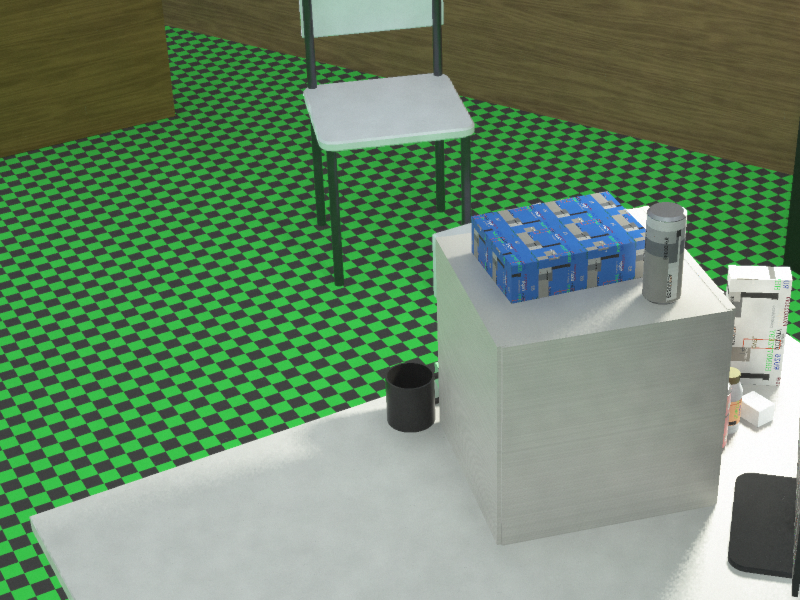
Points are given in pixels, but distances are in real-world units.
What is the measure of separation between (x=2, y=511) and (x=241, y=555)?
1.552 metres

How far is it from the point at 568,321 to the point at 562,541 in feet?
1.116

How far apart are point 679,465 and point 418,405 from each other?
43.2 centimetres

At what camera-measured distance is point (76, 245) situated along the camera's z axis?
4.627 metres

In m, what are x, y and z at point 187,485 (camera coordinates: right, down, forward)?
(-0.323, 0.282, 2.287)

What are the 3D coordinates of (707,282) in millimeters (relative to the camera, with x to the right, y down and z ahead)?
(429, -24, 2096)

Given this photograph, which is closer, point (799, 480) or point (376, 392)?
point (799, 480)

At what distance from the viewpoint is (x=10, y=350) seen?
13.524 ft

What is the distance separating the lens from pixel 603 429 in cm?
208.1

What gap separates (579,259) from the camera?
6.770ft

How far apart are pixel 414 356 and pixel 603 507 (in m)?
1.899

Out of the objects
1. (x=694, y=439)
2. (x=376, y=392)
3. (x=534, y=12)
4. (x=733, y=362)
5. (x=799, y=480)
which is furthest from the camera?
(x=534, y=12)

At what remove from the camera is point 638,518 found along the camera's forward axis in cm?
218.1

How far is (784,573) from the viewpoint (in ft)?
6.762

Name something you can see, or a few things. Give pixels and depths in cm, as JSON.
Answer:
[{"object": "mug", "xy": [410, 396], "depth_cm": 234.8}, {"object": "can", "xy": [664, 253], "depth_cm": 200.5}]

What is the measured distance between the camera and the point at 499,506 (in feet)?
6.922

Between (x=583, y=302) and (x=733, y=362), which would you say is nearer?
(x=583, y=302)

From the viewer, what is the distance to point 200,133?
5308 millimetres
